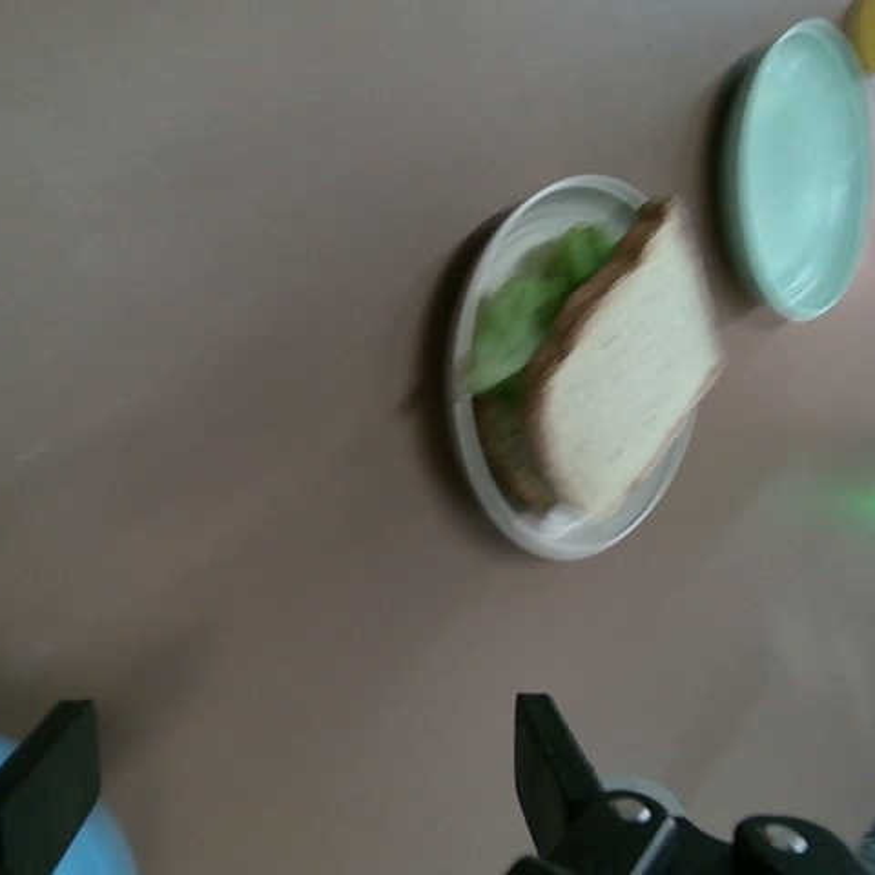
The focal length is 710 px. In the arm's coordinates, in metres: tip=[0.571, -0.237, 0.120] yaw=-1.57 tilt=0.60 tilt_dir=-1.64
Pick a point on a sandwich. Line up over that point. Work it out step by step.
Sandwich: pixel (615, 376)
Going straight down, the gripper lands at: (140, 577)
Error right in the picture ≈ 0.229 m
Error up in the picture ≈ 0.070 m
Picture right, in the arm's axes = (cos(yaw), sin(yaw)) = (cos(-1.57), sin(-1.57)) = (0.001, -1.000)
Picture up, in the arm's axes = (-sin(yaw), cos(yaw)) = (1.000, 0.001)
Move = error right × picture right + error up × picture up = 0.229 × (0.001, -1.000) + 0.070 × (1.000, 0.001) = (0.070, -0.229) m
Goal = tip + move = (0.571, -0.237) + (0.070, -0.229) = (0.641, -0.466) m
Distance to move = √(0.070² + (-0.229)²) = 0.239 m
Already lined up (within 0.02 m)? 0.239 ≥ 0.02, so no
